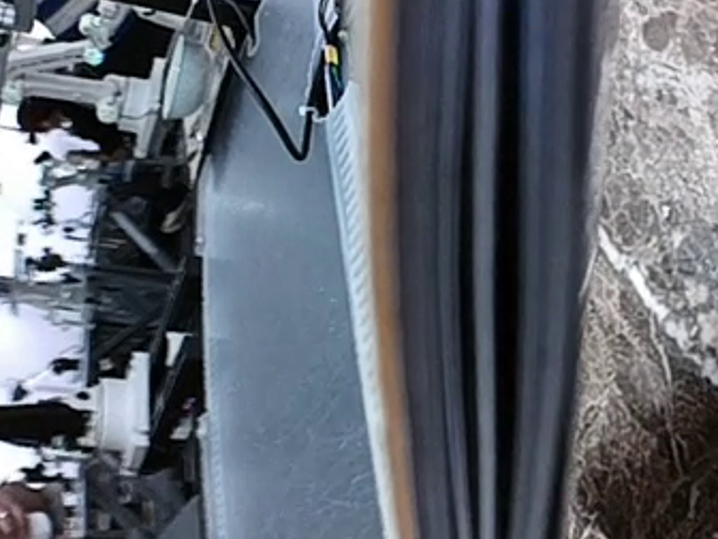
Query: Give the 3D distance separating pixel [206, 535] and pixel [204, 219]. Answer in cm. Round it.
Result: 38
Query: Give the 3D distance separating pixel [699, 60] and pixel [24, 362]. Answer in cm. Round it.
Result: 381
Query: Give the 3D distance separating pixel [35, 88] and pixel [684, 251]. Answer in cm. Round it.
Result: 138
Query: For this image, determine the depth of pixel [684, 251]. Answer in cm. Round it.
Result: 21
